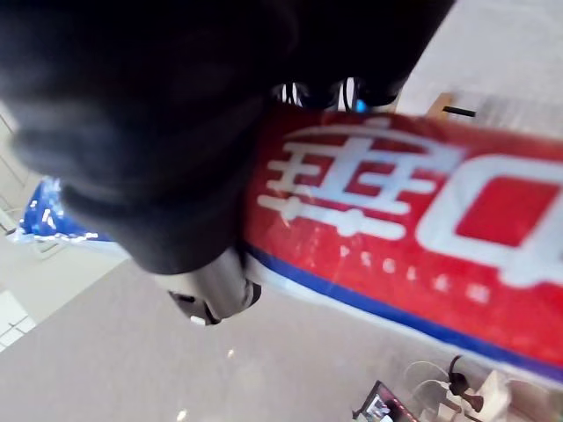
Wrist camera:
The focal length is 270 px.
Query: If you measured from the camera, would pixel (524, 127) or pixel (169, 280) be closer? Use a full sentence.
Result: Checking pixel (524, 127) against pixel (169, 280), the one with less depth is pixel (169, 280).
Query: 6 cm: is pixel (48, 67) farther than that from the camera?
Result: No
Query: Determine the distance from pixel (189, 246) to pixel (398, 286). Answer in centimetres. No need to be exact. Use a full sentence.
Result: The distance separating pixel (189, 246) and pixel (398, 286) is roughly 5 cm.
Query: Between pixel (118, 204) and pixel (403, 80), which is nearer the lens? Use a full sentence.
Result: Weighing pixel (403, 80) against pixel (118, 204) for camera distance, the nearer is pixel (118, 204).
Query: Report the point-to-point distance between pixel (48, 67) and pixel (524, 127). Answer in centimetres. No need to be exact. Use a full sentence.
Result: The Euclidean distance from pixel (48, 67) to pixel (524, 127) measures 46 cm.
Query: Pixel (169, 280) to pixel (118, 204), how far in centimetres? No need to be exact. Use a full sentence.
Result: Measured in 3D, the distance from pixel (169, 280) to pixel (118, 204) is 3 cm.
